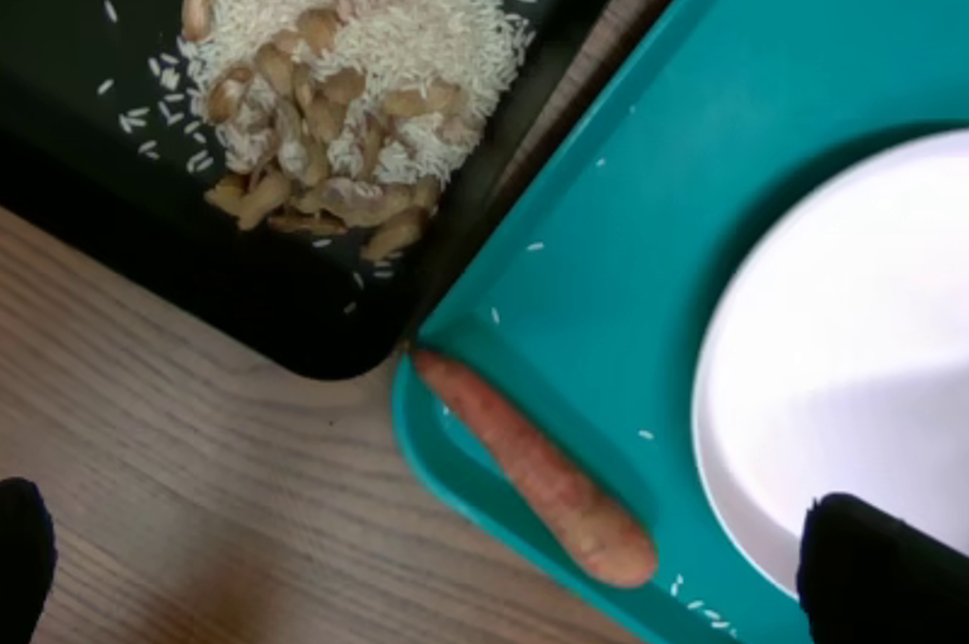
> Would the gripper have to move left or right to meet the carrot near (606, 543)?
Right.
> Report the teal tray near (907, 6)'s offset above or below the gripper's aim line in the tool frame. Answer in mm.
The up/down offset of the teal tray near (907, 6) from the tool axis, in the end effector's frame, is 30 millimetres up.
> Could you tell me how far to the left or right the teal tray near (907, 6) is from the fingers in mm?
I'd say 160 millimetres right.
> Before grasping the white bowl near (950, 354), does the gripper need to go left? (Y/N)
N
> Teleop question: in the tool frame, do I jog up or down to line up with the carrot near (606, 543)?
To aim directly at the carrot near (606, 543), the end effector must shift, in its own frame, down.
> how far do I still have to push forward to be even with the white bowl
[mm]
Close to 167 millimetres.
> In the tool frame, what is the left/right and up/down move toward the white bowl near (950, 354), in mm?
Move the gripper 190 millimetres right and 88 millimetres down.
